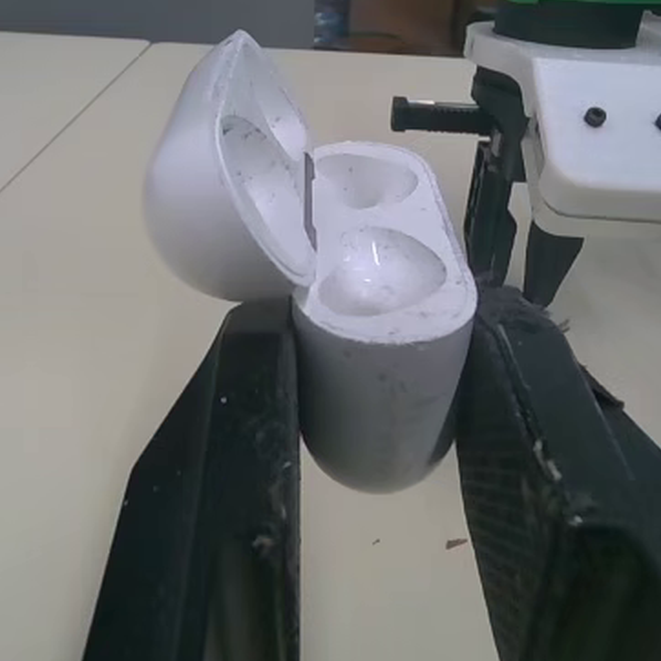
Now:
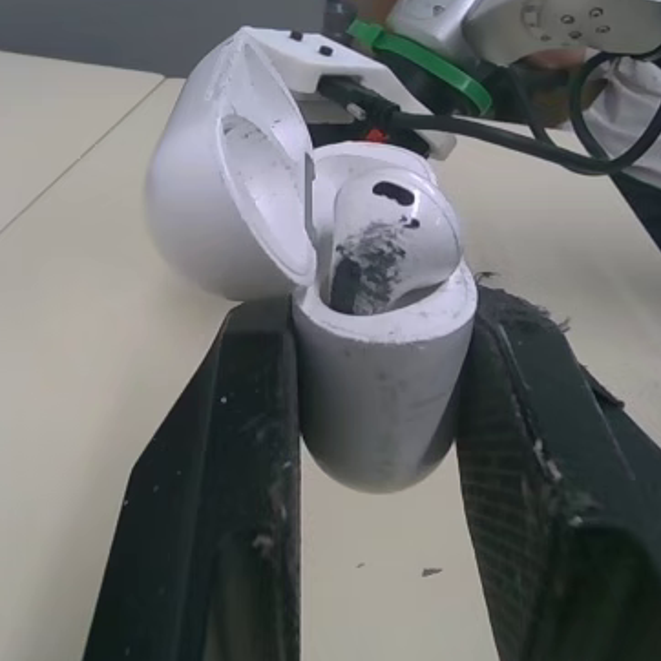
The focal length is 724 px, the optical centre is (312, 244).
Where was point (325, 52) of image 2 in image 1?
moved
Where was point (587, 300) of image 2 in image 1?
[612, 238]
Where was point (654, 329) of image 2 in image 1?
out of view
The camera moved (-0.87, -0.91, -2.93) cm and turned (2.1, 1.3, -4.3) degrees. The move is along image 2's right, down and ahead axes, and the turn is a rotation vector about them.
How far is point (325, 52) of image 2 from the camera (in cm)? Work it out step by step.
In image 1: it moved, so can't triangulate
Estimated depth ≈ 28.7 cm
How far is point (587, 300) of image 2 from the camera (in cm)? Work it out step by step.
In image 1: (612, 238)
Lens distortion: small
Without the rotation = (612, 238) rotated by (-2.1, -1.3, 4.3) degrees = (592, 286)
Parallax in y = 286 − 300 = -14 px
Pixels from centre = 286 − 244 = 42 px
Depth = (focal length × move down − pixels from centre × move ahead) / parallax = (724 × (-0.91) − 42 × (-2.93)) / (-14) = (-658.84 − (-123.06)) / (-14) = -535.78 / (-14) = 38.3 cm
